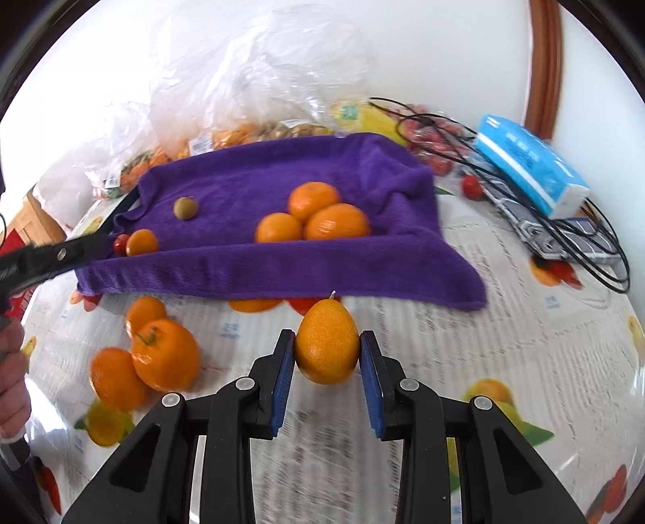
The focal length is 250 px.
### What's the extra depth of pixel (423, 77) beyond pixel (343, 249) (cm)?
18.6 centimetres

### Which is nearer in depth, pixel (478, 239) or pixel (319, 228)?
pixel (319, 228)

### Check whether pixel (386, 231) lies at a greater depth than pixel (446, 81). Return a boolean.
false

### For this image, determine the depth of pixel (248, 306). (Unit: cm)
16.4 centimetres

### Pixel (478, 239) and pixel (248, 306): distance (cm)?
19.7 centimetres

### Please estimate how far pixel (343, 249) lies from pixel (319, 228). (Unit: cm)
2.6 centimetres

